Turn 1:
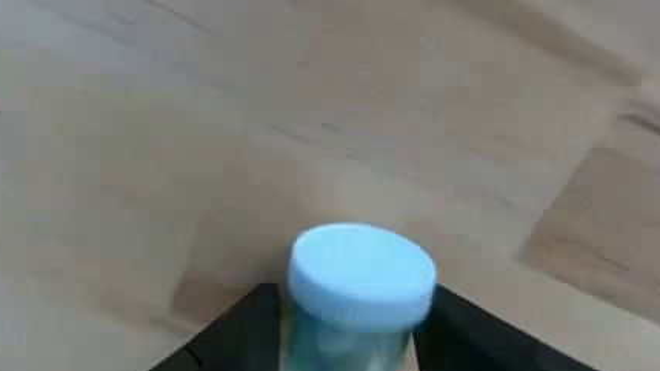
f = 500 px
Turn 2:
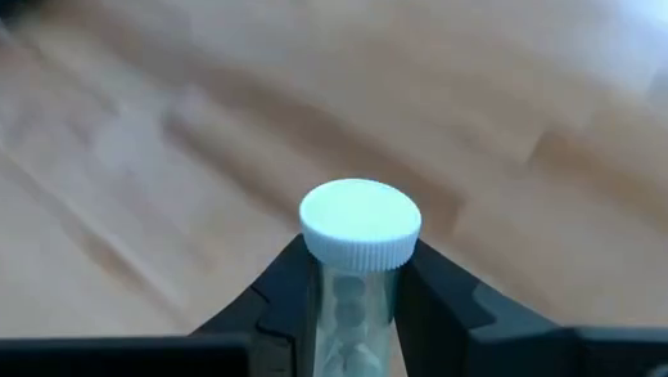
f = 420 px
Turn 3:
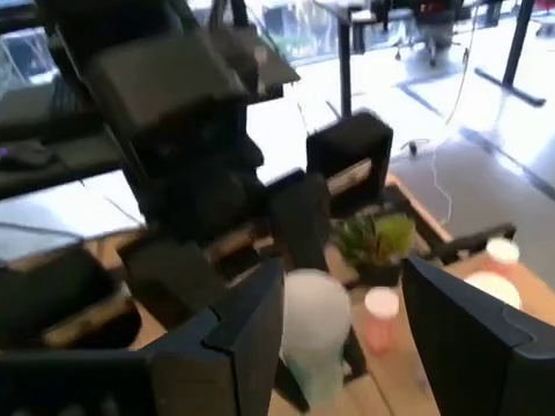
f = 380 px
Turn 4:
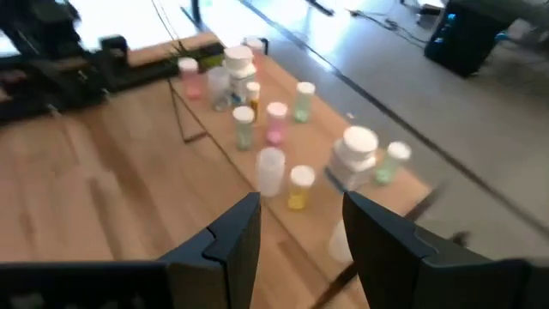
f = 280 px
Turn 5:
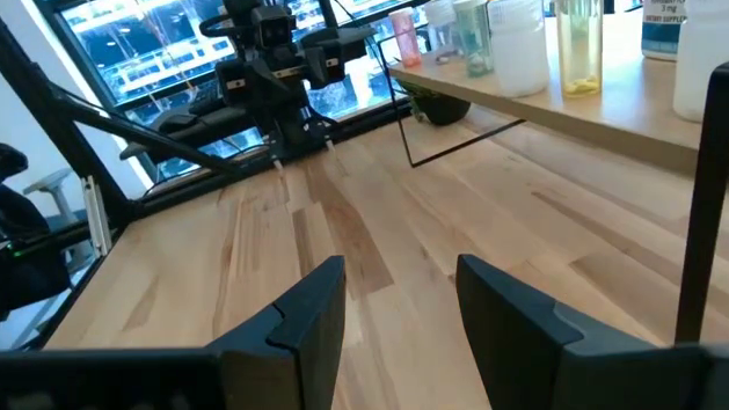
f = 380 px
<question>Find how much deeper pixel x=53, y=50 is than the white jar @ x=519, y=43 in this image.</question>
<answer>Looks like 239.7 cm.</answer>
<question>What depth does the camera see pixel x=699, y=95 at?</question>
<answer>The depth is 15.9 cm.</answer>
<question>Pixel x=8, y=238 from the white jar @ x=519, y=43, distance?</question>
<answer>That's roughly 94.8 cm.</answer>
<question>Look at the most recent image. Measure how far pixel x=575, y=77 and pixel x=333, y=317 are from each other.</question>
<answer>I'd say 21.6 cm.</answer>
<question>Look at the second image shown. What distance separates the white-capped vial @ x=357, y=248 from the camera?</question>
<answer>I'd say 8.4 cm.</answer>
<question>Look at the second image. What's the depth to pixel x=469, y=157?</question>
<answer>Roughly 29.4 cm.</answer>
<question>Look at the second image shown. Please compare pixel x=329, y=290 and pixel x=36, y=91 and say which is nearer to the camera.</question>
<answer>Pixel x=329, y=290 is nearer the lens.</answer>
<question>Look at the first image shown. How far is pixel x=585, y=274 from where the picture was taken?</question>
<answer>The camera is 11.4 cm from pixel x=585, y=274.</answer>
